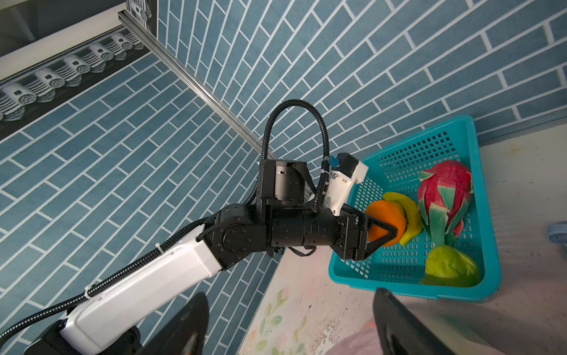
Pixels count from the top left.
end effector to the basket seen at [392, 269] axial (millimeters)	247
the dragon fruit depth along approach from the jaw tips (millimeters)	256
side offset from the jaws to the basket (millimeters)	right: 230
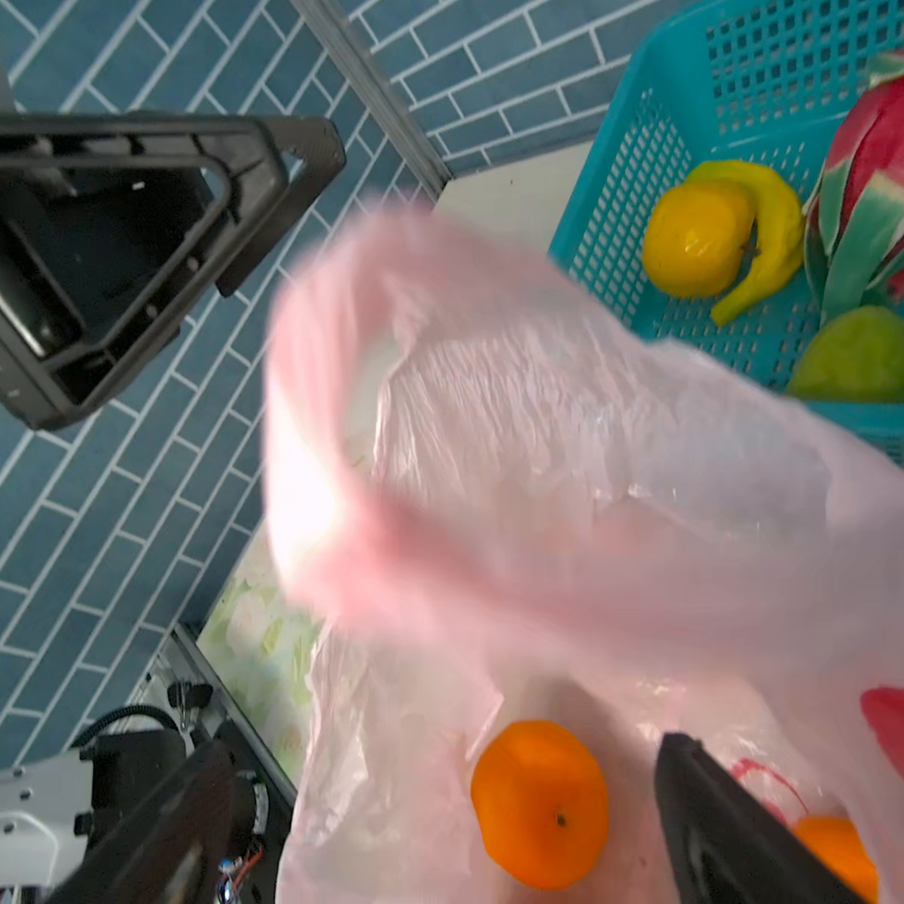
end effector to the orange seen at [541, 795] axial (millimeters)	106
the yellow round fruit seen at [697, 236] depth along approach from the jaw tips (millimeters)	311
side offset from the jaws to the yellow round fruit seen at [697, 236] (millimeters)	right: 180
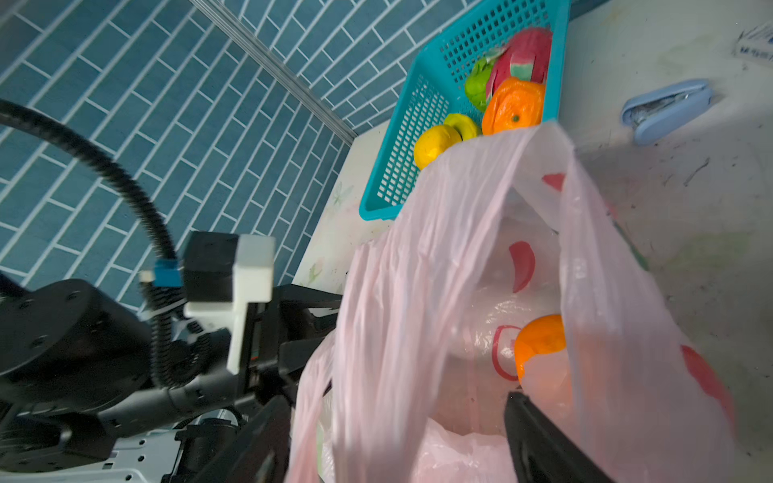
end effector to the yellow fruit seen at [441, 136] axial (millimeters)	373
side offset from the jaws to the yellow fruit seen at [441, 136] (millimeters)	right: 77
